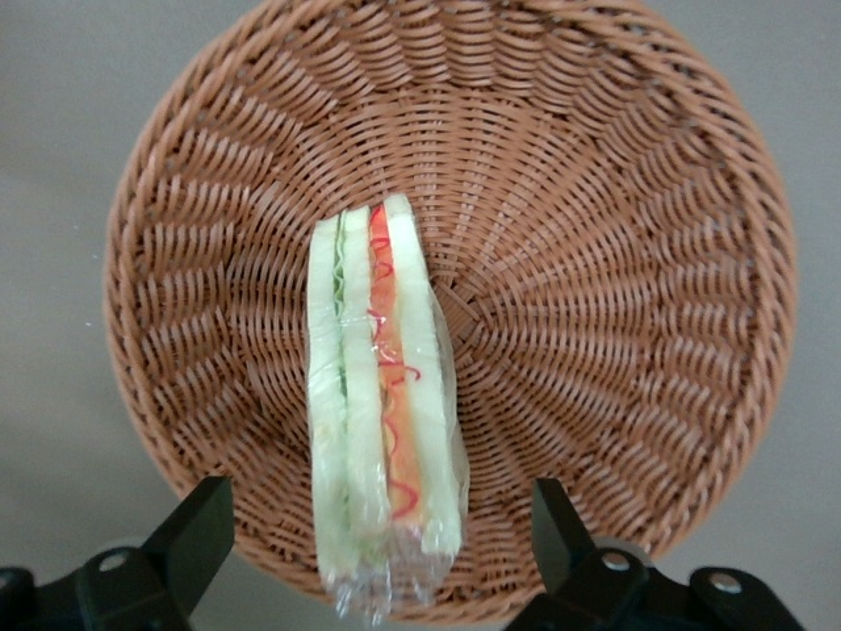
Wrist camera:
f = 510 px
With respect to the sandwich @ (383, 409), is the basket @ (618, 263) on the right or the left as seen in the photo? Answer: right
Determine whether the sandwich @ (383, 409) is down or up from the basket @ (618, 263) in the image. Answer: down
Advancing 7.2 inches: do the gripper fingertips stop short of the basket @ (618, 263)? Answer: Nope.
